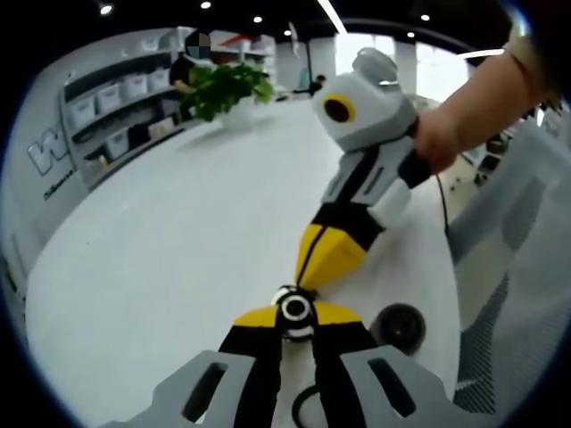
1. Which one's nearer, the spot at 290,77 or the small metal wheel at 294,313? Answer in a sentence.
Between the spot at 290,77 and the small metal wheel at 294,313, the one that comes first in depth is the small metal wheel at 294,313.
2. Say the depth of the spot at 128,221. In centimeters, please. Tell me briefly.
The camera depth at the spot at 128,221 is 26.3 centimetres.
3. closest to cam between the spot at 236,185 and the spot at 285,218? Answer in a sentence.
In this photo, of the spot at 236,185 and the spot at 285,218, the one closer to the camera is the spot at 285,218.
4. Distance from the spot at 202,311 to the small metal wheel at 294,313? In centimeters, please. Answer in a sentence.
Taking depth into account, the small metal wheel at 294,313 and the spot at 202,311 are 8.7 centimetres apart.
5. Using depth, how far is the spot at 379,201 from the spot at 236,185? In centimeters, please. Answer in a sentence.
A string stretched from the spot at 379,201 to the spot at 236,185 would measure 25.2 centimetres.
